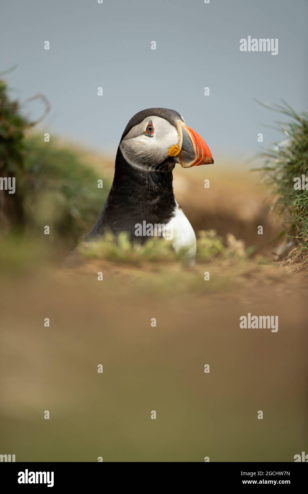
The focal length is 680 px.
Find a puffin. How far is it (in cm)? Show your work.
Location: (152, 179)
Edge pixels: (138, 240), (168, 109)
Apparent span = sqrt((168 - 138)^2 + (240 - 109)^2) = 134 px
Actual span ≈ 11.7 cm
Depth = focal length * actual span / apparent span = 680 * 11.7 / 134 = 59.4 cm
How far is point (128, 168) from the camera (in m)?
0.609
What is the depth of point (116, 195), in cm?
61.0
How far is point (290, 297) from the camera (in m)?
0.483
